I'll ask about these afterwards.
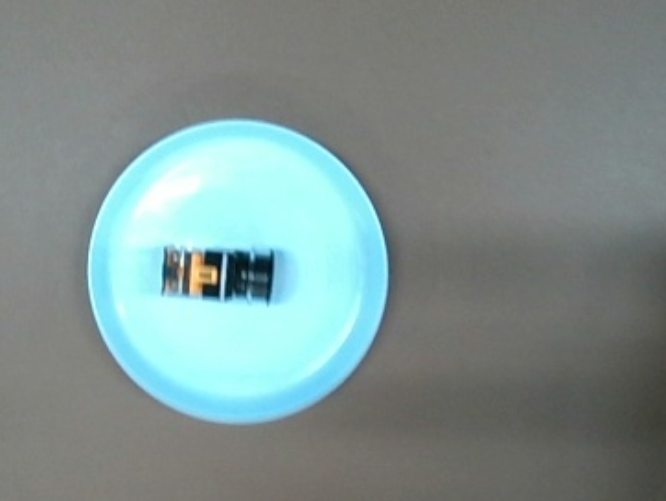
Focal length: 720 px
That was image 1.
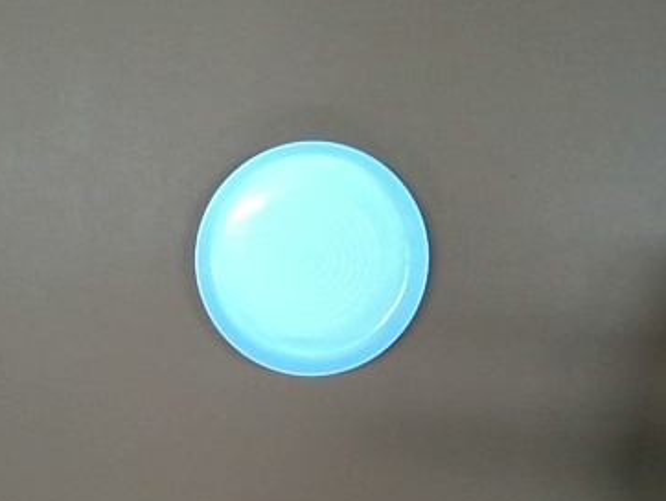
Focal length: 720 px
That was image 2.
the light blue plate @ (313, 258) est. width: 186 mm.
